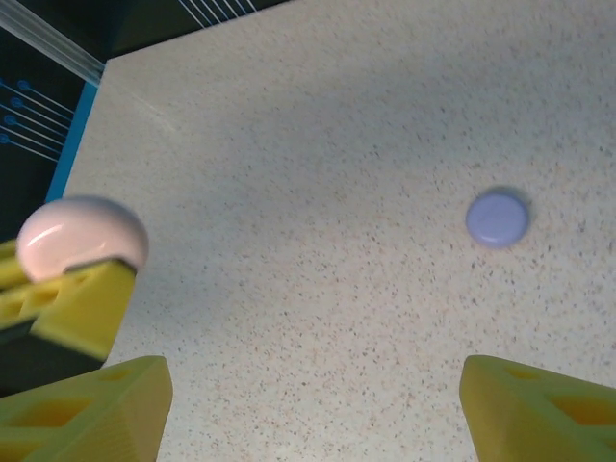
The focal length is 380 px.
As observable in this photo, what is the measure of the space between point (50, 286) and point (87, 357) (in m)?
0.033

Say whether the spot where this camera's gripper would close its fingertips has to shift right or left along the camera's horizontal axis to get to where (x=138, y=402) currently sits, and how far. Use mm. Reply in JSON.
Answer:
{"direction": "left", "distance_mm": 37}

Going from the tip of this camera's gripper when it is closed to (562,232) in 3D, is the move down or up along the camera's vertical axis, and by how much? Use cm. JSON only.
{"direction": "up", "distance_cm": 3.7}

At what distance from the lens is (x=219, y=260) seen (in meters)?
0.473

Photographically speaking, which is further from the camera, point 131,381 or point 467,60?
point 467,60

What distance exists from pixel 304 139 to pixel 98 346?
1.189ft

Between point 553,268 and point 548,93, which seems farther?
point 548,93

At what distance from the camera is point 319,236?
1.366ft

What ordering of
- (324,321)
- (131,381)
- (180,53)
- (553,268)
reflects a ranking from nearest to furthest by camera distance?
(131,381) → (553,268) → (324,321) → (180,53)

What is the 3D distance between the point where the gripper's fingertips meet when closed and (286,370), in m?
0.315

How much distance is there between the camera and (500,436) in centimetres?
7.6

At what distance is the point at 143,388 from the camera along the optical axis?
0.080 metres

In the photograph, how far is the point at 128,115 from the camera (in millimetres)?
670

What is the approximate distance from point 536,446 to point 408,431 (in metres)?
0.292

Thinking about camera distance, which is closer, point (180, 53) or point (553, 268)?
point (553, 268)

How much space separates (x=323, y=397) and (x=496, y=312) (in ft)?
0.580

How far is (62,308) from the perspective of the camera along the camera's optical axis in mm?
142

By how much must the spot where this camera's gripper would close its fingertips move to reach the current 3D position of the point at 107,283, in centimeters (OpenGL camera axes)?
(-8.5, 1.5, -6.2)

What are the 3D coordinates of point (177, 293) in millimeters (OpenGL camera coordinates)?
(-172, -76, -491)

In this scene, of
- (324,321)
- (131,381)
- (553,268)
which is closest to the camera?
(131,381)

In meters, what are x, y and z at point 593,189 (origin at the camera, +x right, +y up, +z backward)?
(0.235, 0.038, -0.308)

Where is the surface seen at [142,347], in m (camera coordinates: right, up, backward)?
(-0.219, -0.149, -0.492)

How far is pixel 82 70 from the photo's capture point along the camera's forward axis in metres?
0.776

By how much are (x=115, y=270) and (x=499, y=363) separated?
14.5 cm

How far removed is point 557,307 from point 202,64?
58.9cm

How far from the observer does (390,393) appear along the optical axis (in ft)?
1.104

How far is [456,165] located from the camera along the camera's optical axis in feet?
1.205
